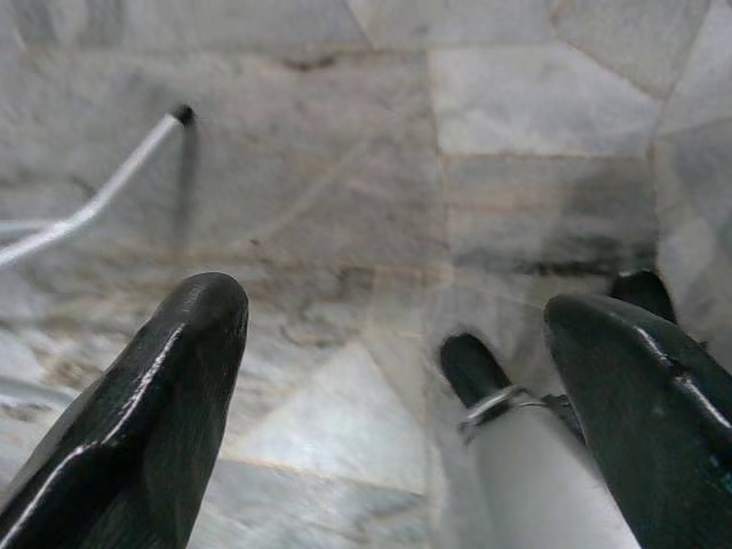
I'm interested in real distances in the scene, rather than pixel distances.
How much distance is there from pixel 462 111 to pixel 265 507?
654 mm

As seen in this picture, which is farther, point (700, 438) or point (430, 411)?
point (430, 411)

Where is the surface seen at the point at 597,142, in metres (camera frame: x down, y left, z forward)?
(-0.176, -0.308, 0.621)

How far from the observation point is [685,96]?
603 millimetres

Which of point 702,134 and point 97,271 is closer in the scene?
point 702,134

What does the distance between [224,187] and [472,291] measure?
0.404m

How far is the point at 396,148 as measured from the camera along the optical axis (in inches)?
26.16

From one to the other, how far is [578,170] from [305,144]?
0.387 metres

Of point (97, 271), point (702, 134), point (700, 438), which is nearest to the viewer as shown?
point (700, 438)

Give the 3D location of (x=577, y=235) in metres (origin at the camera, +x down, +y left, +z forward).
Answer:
(-0.052, -0.282, 0.625)

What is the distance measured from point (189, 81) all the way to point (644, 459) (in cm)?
79.4

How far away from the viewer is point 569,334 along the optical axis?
0.304ft

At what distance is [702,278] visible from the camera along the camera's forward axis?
601 millimetres

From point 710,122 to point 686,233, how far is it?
0.482 ft

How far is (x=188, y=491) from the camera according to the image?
0.073m

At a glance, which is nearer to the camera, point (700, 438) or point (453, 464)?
point (700, 438)

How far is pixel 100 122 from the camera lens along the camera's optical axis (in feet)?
2.463

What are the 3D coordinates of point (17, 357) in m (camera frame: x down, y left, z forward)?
(0.146, 0.607, 0.793)

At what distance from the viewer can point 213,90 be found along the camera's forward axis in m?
0.712

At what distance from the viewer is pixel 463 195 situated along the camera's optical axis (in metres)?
0.649

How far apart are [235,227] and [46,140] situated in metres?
0.380

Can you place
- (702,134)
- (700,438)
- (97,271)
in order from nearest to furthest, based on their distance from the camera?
(700,438) → (702,134) → (97,271)

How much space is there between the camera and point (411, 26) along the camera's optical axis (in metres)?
0.660
